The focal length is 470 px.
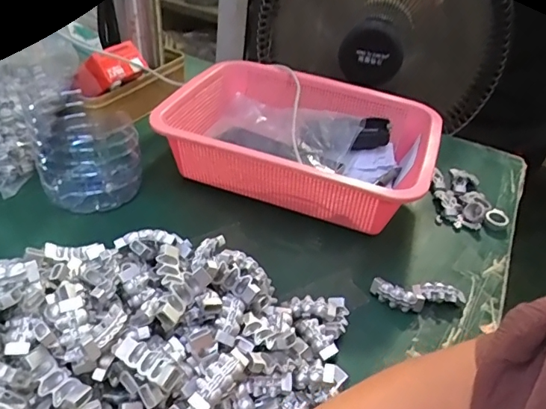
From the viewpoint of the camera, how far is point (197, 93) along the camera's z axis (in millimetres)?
583

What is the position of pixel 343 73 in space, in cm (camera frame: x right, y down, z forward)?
(11.1, -20.5, 74.0)

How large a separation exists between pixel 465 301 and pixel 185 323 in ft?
0.885

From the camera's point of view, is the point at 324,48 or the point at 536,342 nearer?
the point at 536,342

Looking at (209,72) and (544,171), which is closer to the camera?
(209,72)

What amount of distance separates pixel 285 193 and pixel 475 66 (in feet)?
1.353

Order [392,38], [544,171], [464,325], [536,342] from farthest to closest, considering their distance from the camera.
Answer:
[544,171], [392,38], [464,325], [536,342]

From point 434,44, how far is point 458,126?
14.6cm

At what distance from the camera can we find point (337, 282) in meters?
0.461

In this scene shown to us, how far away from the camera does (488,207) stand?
1.830ft

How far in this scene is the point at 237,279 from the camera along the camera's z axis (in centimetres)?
37.1

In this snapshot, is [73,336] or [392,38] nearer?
[73,336]

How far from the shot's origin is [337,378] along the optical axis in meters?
0.358

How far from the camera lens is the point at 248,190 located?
52.6cm

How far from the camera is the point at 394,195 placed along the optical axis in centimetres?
44.2

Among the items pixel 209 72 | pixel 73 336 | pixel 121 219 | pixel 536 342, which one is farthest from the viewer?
pixel 209 72

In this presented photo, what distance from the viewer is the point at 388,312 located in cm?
43.5

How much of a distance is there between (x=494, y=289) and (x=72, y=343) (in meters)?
0.389

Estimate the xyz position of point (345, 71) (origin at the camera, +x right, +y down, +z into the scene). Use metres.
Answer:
(0.113, -0.209, 0.739)

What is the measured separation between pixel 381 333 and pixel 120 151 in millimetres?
325

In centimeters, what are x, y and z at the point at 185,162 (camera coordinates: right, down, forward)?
(-9.8, -4.7, 52.9)

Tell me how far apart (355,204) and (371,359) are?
152 millimetres

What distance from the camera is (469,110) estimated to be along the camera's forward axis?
76.8 cm
